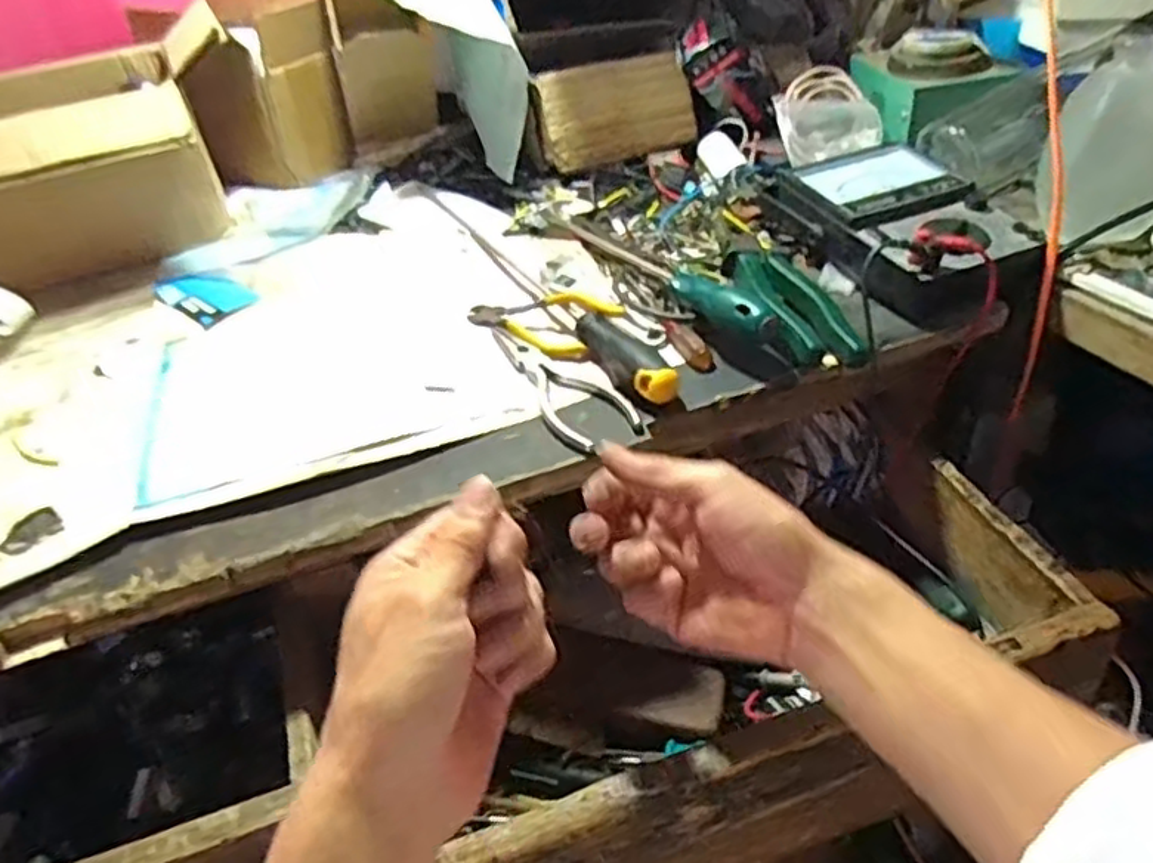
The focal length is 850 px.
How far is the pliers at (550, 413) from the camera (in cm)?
54.9
